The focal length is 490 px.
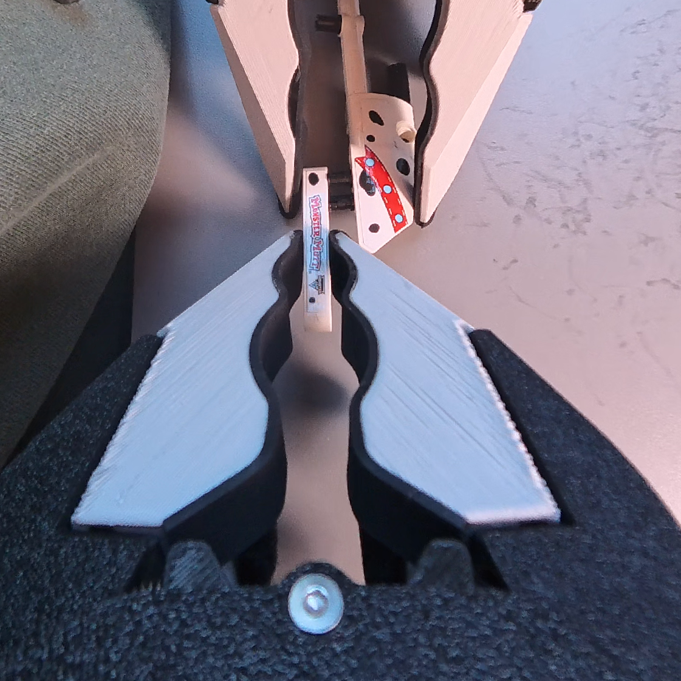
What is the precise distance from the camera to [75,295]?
13.5 cm

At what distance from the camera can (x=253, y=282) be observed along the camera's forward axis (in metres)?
0.110

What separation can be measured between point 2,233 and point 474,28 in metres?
0.123

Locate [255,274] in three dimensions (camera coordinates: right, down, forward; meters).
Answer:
(-0.020, -0.016, 0.112)

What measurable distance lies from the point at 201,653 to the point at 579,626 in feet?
0.133

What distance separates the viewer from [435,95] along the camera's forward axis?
129 millimetres

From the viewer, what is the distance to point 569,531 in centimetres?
6.7

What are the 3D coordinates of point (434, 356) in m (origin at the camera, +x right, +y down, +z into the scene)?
(0.017, 0.002, 0.092)

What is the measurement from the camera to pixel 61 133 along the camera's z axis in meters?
0.112

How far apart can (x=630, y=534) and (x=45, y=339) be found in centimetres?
13.6

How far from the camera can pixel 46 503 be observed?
0.067 metres

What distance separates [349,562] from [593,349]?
0.103m

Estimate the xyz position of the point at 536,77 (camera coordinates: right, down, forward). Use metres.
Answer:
(0.071, -0.097, 0.171)

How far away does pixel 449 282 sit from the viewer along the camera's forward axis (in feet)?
0.541

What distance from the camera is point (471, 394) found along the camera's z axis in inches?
3.35

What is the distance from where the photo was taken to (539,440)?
0.078 m
